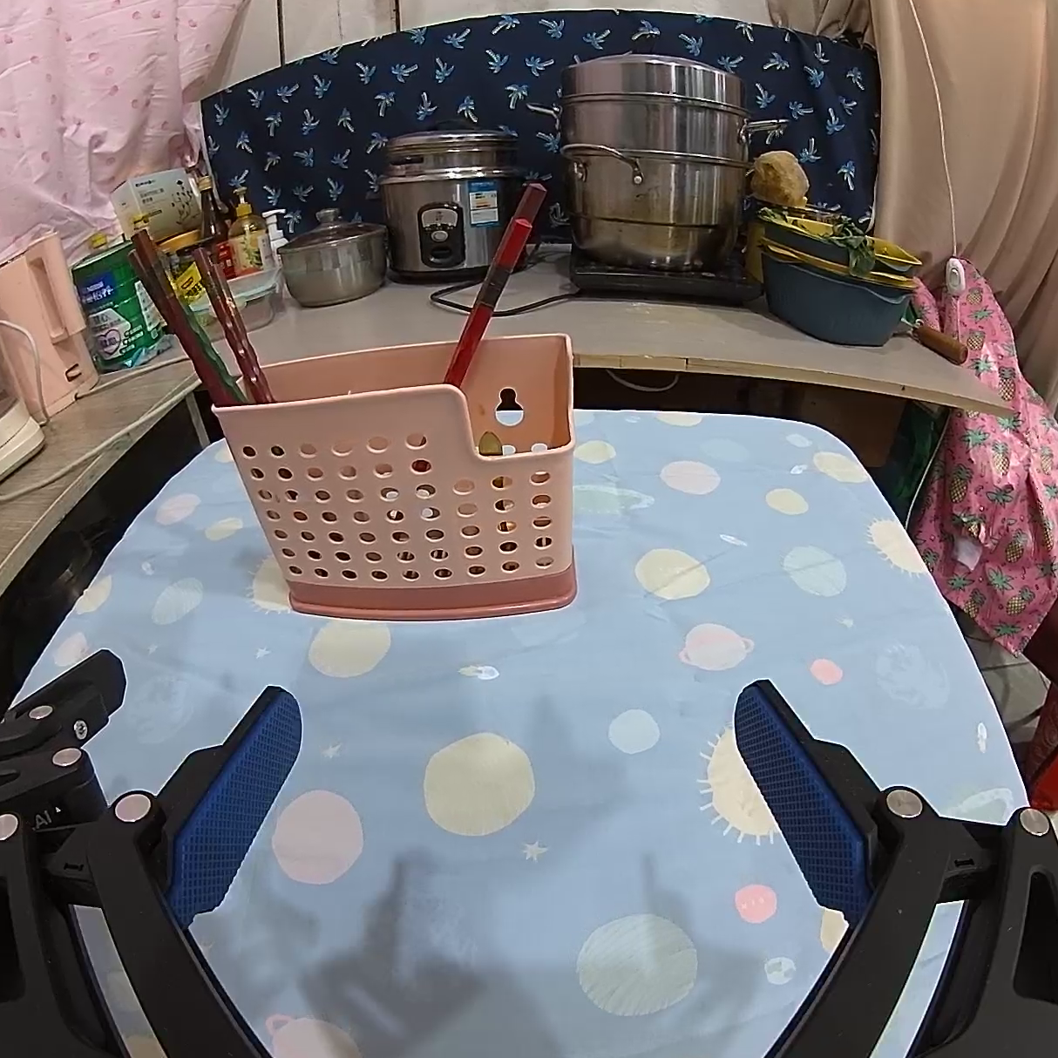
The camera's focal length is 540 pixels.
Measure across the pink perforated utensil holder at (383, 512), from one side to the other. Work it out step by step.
True size: about 16.0 cm
Edge pixels: (391, 348), (410, 619)
Apparent size = sqrt((410 - 391)^2 + (619 - 348)^2) = 272 px
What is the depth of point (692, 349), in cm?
55.8
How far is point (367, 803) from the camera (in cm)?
22.9
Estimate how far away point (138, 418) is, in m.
0.46
